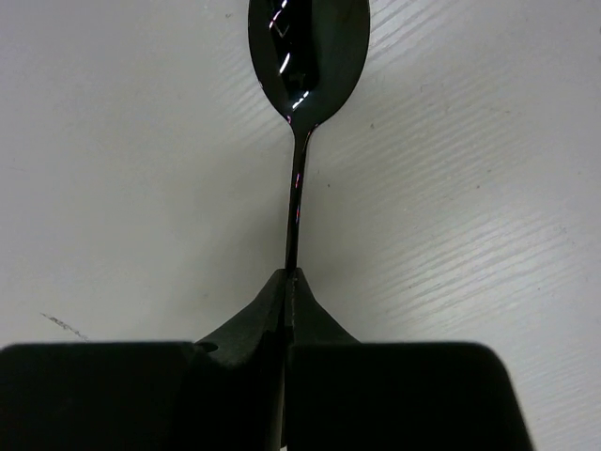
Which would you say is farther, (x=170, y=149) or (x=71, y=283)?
(x=71, y=283)

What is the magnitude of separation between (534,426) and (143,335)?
19.1 centimetres

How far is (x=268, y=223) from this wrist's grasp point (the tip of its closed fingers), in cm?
2.3

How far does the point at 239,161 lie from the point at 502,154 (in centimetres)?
9.9

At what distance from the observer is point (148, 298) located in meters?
0.171

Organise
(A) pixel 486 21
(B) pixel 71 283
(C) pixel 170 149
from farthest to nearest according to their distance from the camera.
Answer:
(B) pixel 71 283 → (C) pixel 170 149 → (A) pixel 486 21

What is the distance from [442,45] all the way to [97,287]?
0.176 meters

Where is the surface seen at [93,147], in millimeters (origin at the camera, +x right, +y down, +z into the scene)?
(-86, -33, 151)

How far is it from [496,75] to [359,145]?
53 millimetres

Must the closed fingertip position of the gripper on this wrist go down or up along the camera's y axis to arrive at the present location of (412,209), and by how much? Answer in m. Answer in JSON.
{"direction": "up", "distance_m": 0.026}

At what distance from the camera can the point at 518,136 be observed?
134 mm

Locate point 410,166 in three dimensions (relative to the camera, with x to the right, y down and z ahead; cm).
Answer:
(4.1, -2.3, 14.1)

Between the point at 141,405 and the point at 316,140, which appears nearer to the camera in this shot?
the point at 141,405

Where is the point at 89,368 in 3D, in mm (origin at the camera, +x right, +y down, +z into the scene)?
(-19, 12, 32)

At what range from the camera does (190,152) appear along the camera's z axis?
0.147m

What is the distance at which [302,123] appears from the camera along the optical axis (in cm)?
13.1

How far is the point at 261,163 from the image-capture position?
146mm

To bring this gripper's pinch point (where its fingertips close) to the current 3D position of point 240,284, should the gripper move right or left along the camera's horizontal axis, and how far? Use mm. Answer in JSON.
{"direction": "left", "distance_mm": 22}

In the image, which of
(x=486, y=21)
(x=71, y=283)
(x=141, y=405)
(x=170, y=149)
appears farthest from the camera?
(x=71, y=283)

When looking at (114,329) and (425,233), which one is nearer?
(425,233)

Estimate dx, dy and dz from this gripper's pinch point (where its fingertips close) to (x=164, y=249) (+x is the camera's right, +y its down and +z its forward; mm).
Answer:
(-55, -10, 13)

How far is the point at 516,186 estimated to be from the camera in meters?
0.140

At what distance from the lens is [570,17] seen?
0.121 meters

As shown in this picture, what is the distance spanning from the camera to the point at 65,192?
0.158 m

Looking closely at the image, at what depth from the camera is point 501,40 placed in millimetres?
125

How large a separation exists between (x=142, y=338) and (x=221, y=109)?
0.115m

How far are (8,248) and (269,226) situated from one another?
12.4cm
